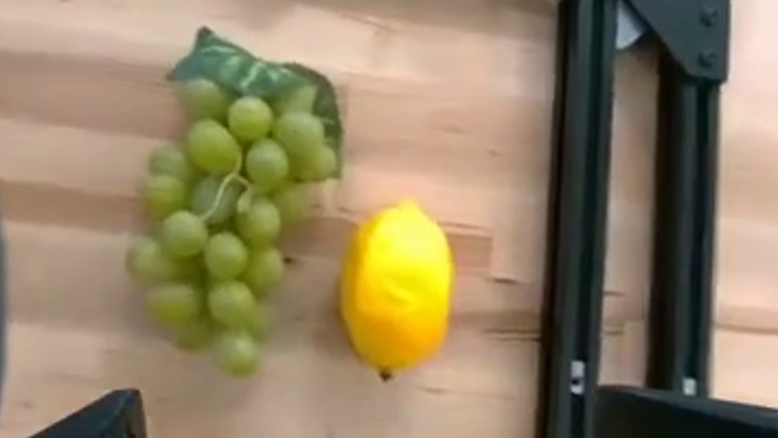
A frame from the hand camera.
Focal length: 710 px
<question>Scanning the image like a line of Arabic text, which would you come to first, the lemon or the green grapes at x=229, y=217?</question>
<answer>the lemon</answer>
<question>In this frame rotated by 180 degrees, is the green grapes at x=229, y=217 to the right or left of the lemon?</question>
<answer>right</answer>
